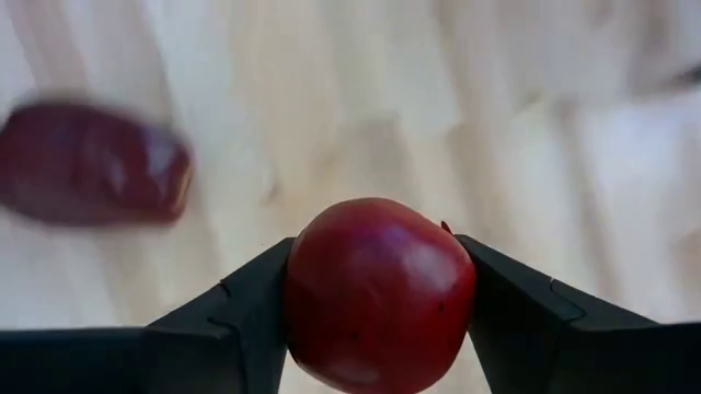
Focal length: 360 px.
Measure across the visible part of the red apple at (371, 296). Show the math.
Real size ≈ 4.4 cm
Edge pixels: (284, 296), (474, 296)
Size in pixels = 474 − 284 = 190 px
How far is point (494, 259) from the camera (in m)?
0.087
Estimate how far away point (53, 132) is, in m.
0.156
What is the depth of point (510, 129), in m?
0.247
